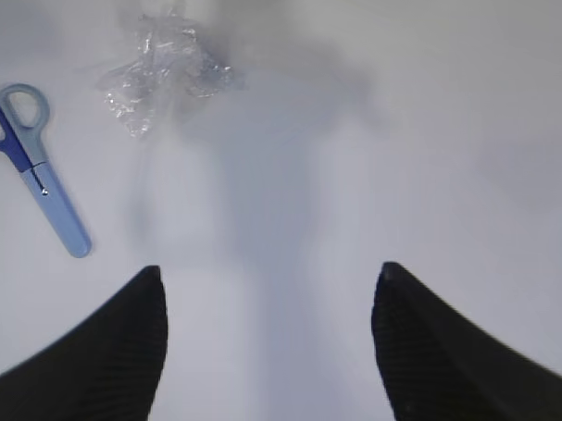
[INFO] the blue scissors seen at (x=21, y=143) left or right of hand: Left
[INFO] axial distance tip to the blue scissors seen at (x=21, y=143): 19 cm
